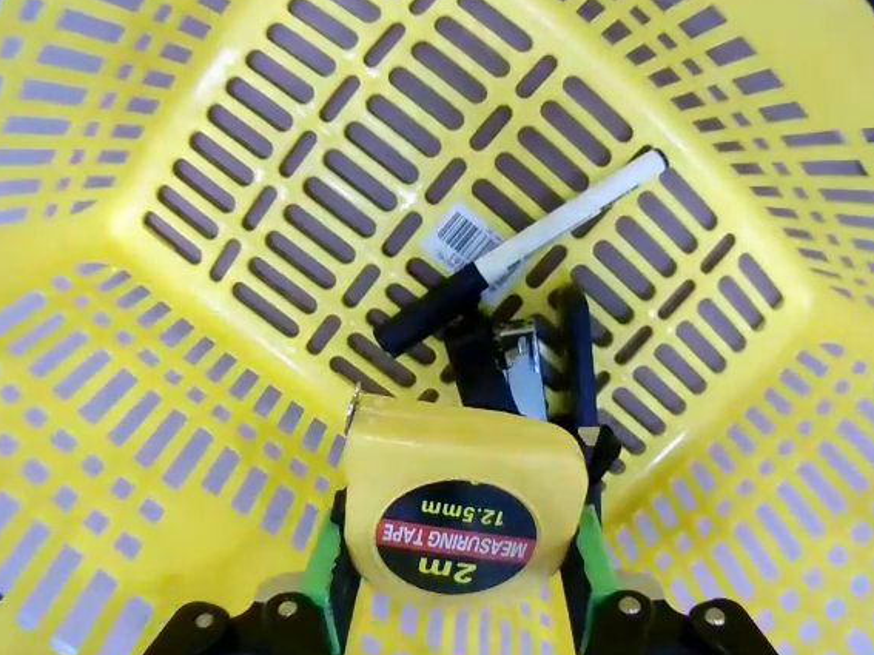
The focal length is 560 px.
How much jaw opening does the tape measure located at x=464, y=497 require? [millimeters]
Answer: 51
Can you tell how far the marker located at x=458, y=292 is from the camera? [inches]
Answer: 8.3
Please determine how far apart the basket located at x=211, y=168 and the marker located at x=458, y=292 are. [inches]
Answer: 4.5
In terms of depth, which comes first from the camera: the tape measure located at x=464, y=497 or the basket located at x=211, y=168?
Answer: tape measure
